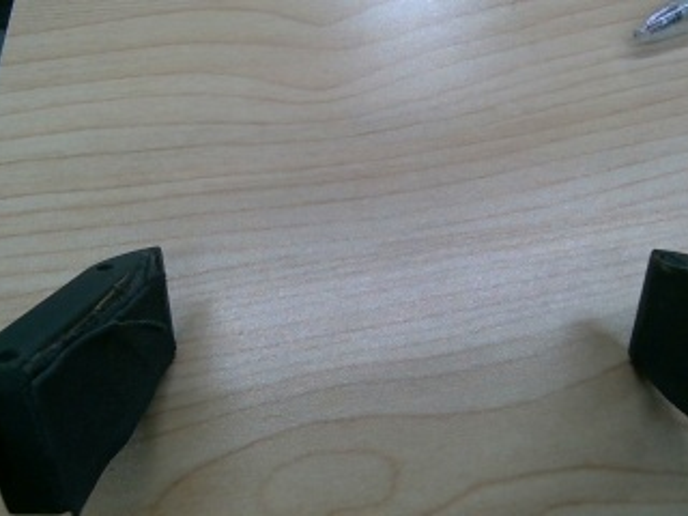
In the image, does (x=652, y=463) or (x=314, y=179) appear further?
(x=314, y=179)

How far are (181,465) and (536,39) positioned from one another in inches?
5.47

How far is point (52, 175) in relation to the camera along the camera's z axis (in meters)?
0.116

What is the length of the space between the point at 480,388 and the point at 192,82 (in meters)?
0.106

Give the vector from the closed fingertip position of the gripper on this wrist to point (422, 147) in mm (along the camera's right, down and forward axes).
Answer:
(8, -30, 5)

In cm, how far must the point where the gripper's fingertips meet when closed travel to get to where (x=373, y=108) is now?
4.2

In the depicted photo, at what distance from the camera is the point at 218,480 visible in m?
0.087

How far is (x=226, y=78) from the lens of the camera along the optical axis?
5.01 inches

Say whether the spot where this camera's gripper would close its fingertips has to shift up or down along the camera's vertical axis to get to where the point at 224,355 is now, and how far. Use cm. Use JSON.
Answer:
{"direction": "down", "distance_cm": 1.8}

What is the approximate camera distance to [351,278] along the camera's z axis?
0.337ft

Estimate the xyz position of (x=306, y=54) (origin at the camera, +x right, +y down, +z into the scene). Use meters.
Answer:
(-0.010, -0.057, 0.130)

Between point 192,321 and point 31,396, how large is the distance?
44 millimetres

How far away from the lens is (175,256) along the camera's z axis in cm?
10.6

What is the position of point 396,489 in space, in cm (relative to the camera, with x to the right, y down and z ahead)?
(1.0, 4.3, 8.6)

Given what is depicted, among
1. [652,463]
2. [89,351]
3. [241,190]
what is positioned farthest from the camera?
[241,190]

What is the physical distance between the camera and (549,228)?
0.106 m

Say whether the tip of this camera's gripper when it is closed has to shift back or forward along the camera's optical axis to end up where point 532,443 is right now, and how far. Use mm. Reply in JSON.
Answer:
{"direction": "back", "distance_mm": 24}

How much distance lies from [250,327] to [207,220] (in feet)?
0.094

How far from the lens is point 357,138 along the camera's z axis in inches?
4.64

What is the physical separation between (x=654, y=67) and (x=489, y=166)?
0.194ft

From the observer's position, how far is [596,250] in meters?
0.104

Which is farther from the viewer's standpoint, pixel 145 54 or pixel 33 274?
pixel 145 54

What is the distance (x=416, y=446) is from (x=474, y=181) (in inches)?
2.42

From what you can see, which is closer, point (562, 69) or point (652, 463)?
point (652, 463)

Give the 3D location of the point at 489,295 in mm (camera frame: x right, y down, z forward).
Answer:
(31, 8, 100)

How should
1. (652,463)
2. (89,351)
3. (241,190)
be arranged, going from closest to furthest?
(89,351) → (652,463) → (241,190)

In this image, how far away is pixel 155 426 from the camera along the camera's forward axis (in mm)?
92
